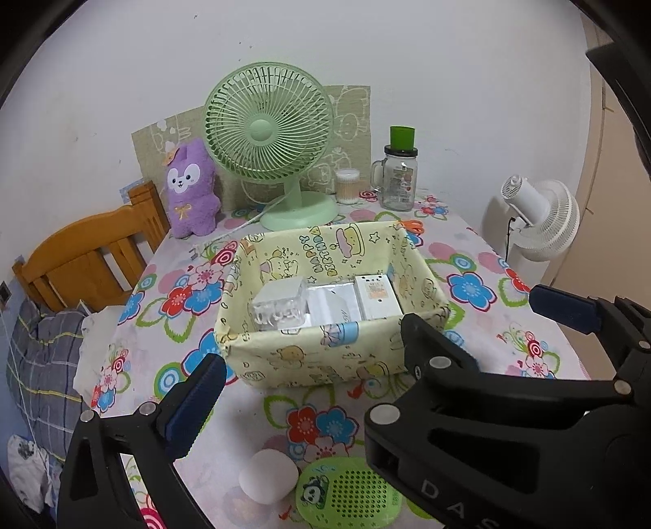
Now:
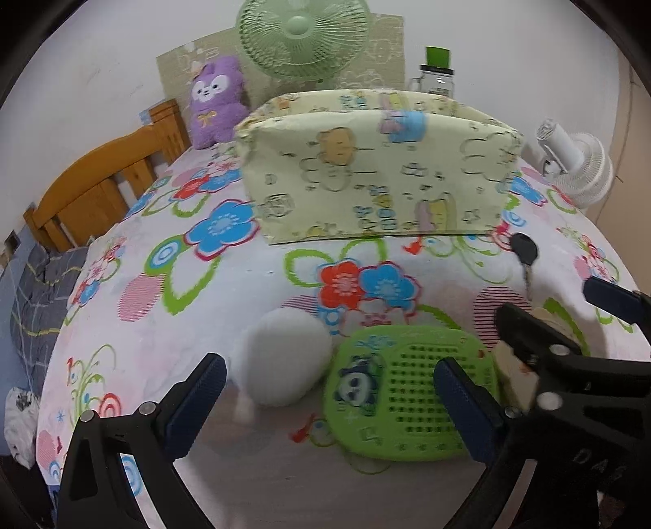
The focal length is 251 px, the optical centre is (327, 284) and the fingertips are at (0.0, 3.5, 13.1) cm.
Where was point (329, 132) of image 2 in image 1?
[285, 348]
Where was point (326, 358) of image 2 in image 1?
[295, 479]
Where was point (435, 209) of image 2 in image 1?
[371, 369]
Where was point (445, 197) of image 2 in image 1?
[379, 364]
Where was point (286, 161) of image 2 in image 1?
[256, 358]
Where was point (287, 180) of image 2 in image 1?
[258, 366]
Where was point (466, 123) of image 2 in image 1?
[394, 321]
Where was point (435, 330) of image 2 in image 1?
[363, 459]
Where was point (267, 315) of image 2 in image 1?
[254, 455]
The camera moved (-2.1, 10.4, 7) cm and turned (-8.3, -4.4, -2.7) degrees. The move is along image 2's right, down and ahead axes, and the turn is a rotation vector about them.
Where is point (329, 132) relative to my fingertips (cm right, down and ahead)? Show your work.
In image 1: (285, 348)
Lens distortion: too large to triangulate
Depth by eye ≈ 12.1 cm
Right of the camera ≈ 0.1 cm
Down from the camera ≈ -8.5 cm
From the fingertips = (right, down, depth) - fingertips = (0.1, -8.5, 12.1) - (0.0, 3.5, 13.1) = (0.1, -12.0, -1.0) cm
Between the fingers? no
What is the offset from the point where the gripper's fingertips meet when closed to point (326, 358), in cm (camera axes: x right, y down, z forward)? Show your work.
In image 1: (295, 479)
Lens distortion: too large to triangulate
Depth by eye ≈ 12.1 cm
Right of the camera = (x - centre x) * depth / focal length = (326 - 327) * 12.1 / 251 = 0.0 cm
Down from the camera = (y - centre y) * depth / focal length = (358 - 284) * 12.1 / 251 = 3.6 cm
From the fingertips = (right, down, depth) - fingertips = (0.0, 3.6, 12.1) - (0.0, 3.5, 13.1) = (0.0, 0.1, -1.0) cm
Between the fingers? yes
